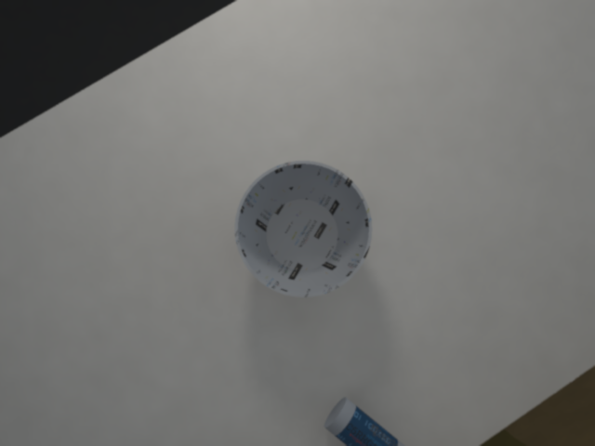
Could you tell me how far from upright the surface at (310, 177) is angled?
20 degrees
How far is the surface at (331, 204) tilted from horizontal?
58 degrees
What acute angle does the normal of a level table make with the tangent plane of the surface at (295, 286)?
18 degrees
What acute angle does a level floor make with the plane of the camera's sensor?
7 degrees
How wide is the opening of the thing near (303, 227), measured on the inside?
15.3 centimeters
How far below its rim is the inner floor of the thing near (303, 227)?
7.8 centimeters
